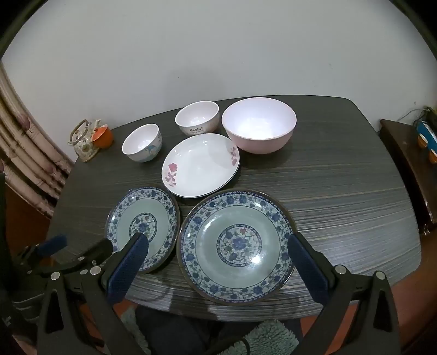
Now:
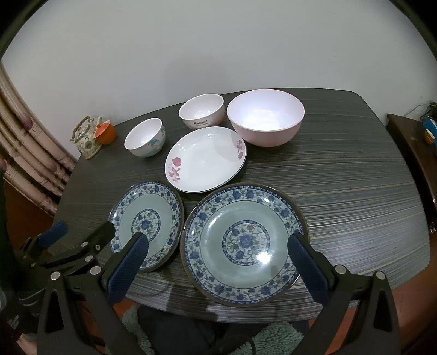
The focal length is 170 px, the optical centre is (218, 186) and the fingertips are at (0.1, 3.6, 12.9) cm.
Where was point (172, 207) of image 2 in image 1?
[169, 211]
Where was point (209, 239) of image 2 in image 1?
[204, 242]
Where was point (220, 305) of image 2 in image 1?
[215, 304]
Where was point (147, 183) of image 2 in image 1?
[144, 188]
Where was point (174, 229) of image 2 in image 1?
[170, 232]
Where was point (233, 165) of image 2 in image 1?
[227, 172]
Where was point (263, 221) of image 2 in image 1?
[255, 225]
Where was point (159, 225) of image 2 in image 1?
[156, 228]
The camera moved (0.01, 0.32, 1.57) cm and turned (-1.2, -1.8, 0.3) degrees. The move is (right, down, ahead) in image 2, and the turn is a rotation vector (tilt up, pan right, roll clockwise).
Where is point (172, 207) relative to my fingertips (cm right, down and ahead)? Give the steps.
In image 1: (169, 211)
Lens distortion: small
With the camera's turn undone = (169, 211) rotated by (1.2, 1.8, -0.3) degrees = (175, 207)
Shift in x = 175 - 172 = 3 px, too small to triangulate
Depth by eye ~ 30.5 cm
Right of the camera ~ -8.5 cm
Down from the camera ~ 4.0 cm
From the fingertips = (right, down, depth) - fingertips = (-8.5, 4.0, 30.5) - (0.1, 3.6, 12.9) = (-8.6, 0.4, 17.6) cm
Between the fingers? no
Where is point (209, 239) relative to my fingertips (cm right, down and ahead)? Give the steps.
In image 1: (204, 242)
Lens distortion: small
With the camera's turn undone = (204, 242) rotated by (1.2, 1.8, -0.3) degrees = (210, 238)
Shift in x = 210 - 209 = 1 px, too small to triangulate
Depth by eye ~ 26.6 cm
Right of the camera ~ -1.5 cm
Down from the camera ~ 8.6 cm
From the fingertips = (right, down, depth) - fingertips = (-1.5, 8.6, 26.6) - (0.1, 3.6, 12.9) = (-1.6, 5.0, 13.7) cm
Between the fingers? no
